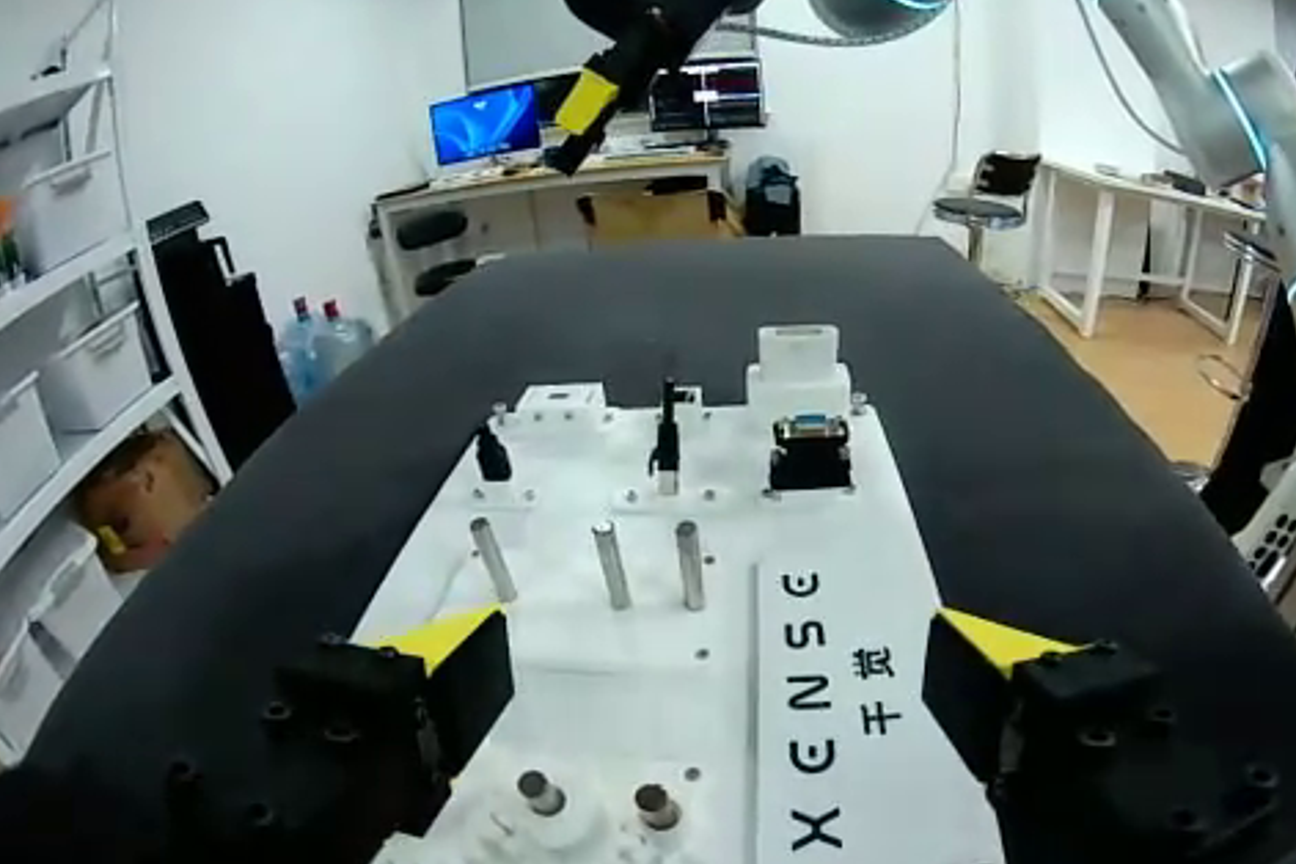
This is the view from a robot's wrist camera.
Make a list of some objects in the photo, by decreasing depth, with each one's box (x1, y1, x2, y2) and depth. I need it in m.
1. computer monitor: [649, 58, 765, 132]; 2.693 m
2. computer monitor: [429, 83, 542, 168]; 2.670 m
3. black office chair: [933, 151, 1040, 267]; 2.035 m
4. white desk: [1035, 162, 1266, 338]; 1.983 m
5. large water bottle: [314, 300, 374, 382]; 1.689 m
6. large water bottle: [278, 297, 322, 404]; 1.663 m
7. metal peg: [592, 520, 630, 611]; 0.201 m
8. metal peg: [674, 520, 704, 611]; 0.199 m

